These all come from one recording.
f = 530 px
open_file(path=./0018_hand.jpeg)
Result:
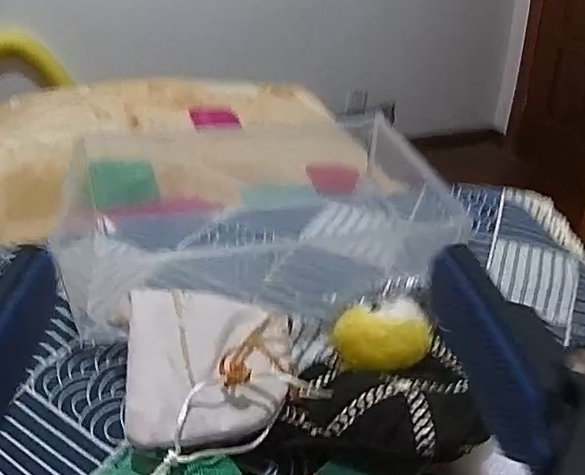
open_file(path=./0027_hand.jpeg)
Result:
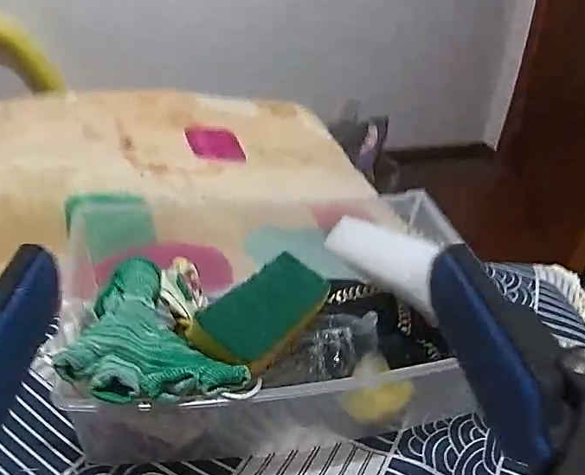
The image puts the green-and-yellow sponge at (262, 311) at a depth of 0.264 m.
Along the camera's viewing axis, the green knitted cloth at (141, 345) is 0.230 m out.
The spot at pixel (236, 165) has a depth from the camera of 0.801 m.
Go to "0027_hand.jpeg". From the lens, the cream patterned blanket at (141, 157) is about 0.740 m away.
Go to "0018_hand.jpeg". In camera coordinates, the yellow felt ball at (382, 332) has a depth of 0.263 m.
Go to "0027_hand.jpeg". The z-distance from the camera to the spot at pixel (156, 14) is 1.457 m.
